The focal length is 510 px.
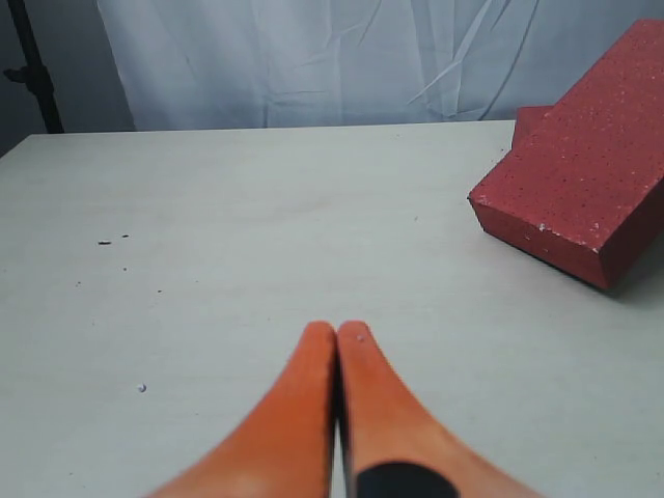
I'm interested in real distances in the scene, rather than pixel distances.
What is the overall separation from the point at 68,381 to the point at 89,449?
6.0 centimetres

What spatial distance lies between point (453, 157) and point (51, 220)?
1.425 ft

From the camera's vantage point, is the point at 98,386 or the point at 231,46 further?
the point at 231,46

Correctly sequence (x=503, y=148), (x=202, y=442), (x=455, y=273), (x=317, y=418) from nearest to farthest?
(x=317, y=418), (x=202, y=442), (x=455, y=273), (x=503, y=148)

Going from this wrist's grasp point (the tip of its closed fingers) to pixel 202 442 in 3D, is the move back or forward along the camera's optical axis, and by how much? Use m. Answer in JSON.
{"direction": "forward", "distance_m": 0.175}

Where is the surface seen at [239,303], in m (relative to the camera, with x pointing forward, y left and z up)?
(0.394, 0.070, -0.060)

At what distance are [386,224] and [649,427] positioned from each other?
25.5 centimetres

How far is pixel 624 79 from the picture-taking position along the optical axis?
42.6 cm

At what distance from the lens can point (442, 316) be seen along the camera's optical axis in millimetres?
371

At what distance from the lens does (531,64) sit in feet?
2.176

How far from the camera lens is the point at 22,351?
14.18 inches

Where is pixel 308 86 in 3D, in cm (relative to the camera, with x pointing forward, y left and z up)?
(68.3, 2.9, 18.6)

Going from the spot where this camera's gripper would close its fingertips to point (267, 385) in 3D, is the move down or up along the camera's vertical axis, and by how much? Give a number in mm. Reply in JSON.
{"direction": "down", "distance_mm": 70}

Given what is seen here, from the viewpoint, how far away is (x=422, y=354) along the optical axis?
1.126 ft

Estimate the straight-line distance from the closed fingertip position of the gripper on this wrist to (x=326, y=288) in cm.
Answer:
28.5

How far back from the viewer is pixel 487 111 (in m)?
0.698

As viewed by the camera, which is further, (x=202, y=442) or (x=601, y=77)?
(x=601, y=77)

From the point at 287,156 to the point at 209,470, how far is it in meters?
0.565

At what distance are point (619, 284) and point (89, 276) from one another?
1.392 feet

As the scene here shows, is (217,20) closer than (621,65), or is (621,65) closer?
(621,65)

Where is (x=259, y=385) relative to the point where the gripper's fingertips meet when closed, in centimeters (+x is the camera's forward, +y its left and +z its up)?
(20.8, 4.7, -7.0)

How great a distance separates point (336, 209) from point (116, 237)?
0.209 meters

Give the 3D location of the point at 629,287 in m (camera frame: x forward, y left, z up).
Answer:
(0.391, -0.227, -0.047)

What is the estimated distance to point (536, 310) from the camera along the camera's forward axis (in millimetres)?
375

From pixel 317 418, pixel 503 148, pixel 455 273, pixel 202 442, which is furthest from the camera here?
pixel 503 148

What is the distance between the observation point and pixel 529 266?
419mm

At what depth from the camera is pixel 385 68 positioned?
668mm
